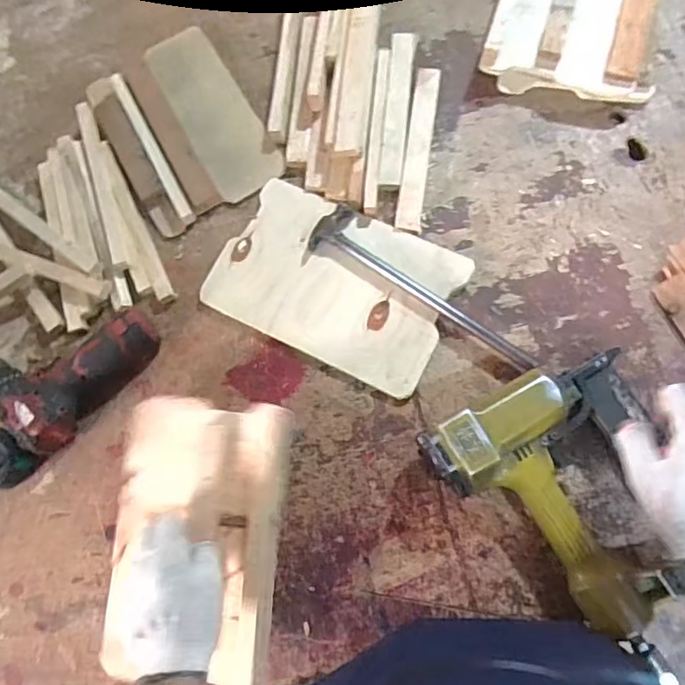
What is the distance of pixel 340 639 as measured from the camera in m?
0.576

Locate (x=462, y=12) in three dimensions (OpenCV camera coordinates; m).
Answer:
(0.158, -0.435, 0.757)

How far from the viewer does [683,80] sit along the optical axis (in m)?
0.700

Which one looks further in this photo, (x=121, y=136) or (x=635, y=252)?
(x=121, y=136)

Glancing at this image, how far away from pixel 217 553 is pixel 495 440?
11.51 inches

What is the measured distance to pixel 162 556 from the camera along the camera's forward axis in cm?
50.5

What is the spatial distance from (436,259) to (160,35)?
51.6cm

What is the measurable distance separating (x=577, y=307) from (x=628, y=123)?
0.246 m

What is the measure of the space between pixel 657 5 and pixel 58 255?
798 millimetres

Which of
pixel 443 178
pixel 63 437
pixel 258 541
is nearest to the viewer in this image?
pixel 258 541

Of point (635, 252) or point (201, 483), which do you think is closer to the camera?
point (201, 483)

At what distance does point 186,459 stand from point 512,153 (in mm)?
522

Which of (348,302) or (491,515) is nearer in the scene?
(491,515)

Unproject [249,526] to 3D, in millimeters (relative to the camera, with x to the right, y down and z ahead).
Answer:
(-91, 180, 555)

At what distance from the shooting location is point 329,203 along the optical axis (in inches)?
27.26

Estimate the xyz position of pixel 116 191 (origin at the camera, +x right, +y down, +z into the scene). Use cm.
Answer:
(-28.3, -18.9, 71.6)

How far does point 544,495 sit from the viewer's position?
1.805 feet

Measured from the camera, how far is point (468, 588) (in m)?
0.575

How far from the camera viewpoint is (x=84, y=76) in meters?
0.797

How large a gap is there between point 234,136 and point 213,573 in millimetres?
523

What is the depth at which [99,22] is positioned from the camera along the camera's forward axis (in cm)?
81.4

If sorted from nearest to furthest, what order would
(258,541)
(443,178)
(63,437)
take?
1. (258,541)
2. (63,437)
3. (443,178)

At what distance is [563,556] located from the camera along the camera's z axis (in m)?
0.543
